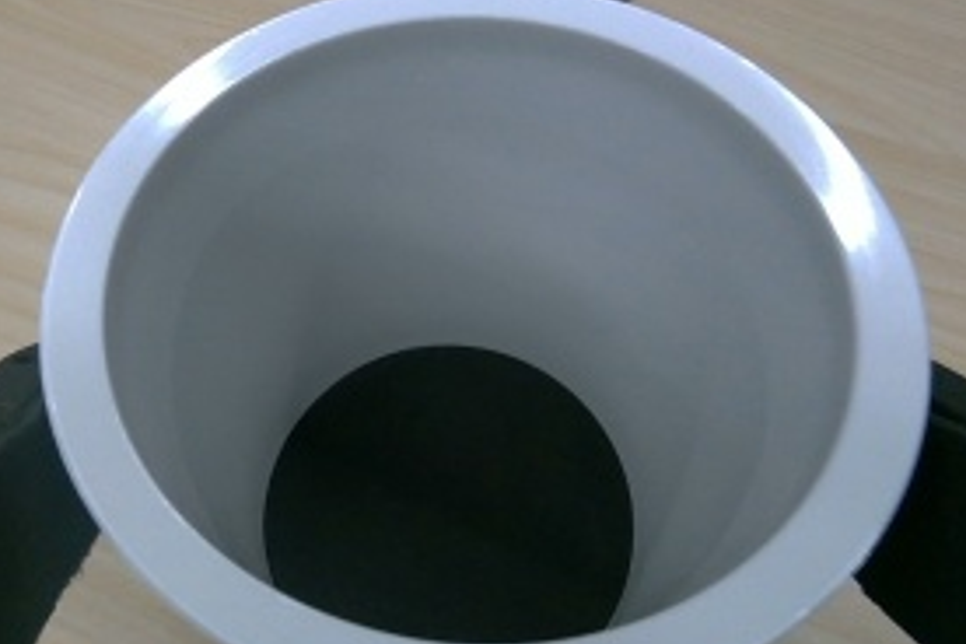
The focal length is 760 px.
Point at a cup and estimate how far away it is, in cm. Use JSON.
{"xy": [470, 162], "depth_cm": 10.0}
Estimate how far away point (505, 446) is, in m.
0.12
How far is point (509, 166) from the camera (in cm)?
9.9
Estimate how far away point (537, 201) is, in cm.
10.2
